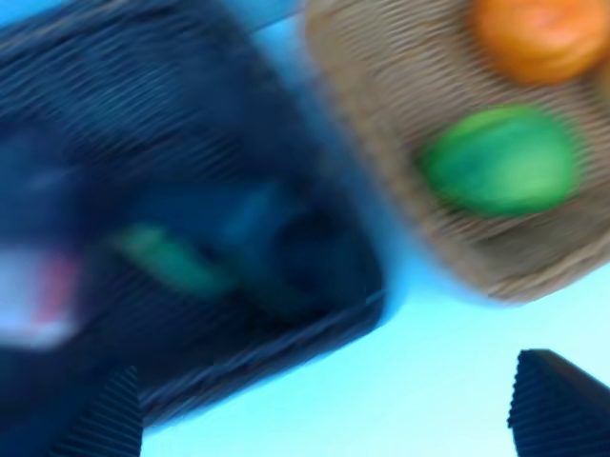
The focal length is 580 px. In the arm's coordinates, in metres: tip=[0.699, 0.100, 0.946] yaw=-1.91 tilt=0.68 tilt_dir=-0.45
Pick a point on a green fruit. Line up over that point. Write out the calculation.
Green fruit: pixel (483, 173)
Spot straight below the gripper: (285, 384)
Error right in the picture ≈ 0.103 m
Error up in the picture ≈ 0.106 m
Picture right, in the arm's axes = (cos(yaw), sin(yaw)) = (cos(-1.91), sin(-1.91)) = (-0.333, -0.943)
Picture up, in the arm's axes = (-sin(yaw), cos(yaw)) = (0.943, -0.333)
Move = error right · picture right + error up · picture up = 0.103 · (-0.333, -0.943) + 0.106 · (0.943, -0.333) = (0.066, -0.132) m
Target = tip + move = (0.699, 0.100) + (0.066, -0.132) = (0.765, -0.032) m
Distance to move = √(0.066² + (-0.132)²) = 0.148 m
Lined up to begin with (within 0.02 m)? 0.148 ≥ 0.02, so no
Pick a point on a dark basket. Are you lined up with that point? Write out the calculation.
Dark basket: pixel (162, 94)
Spot straight below the gripper: (285, 384)
Error right in the picture ≈ -0.073 m
Error up in the picture ≈ 0.165 m
Picture right, in the arm's axes = (cos(yaw), sin(yaw)) = (cos(-1.91), sin(-1.91)) = (-0.333, -0.943)
Picture up, in the arm's axes = (-sin(yaw), cos(yaw)) = (0.943, -0.333)
Move = error right · picture right + error up · picture up = -0.073 · (-0.333, -0.943) + 0.165 · (0.943, -0.333) = (0.180, 0.014) m
Target = tip + move = (0.699, 0.100) + (0.180, 0.014) = (0.879, 0.114) m
Distance to move = √(0.180² + 0.014²) = 0.181 m
Lined up (within 0.02 m)? 0.181 ≥ 0.02, so no
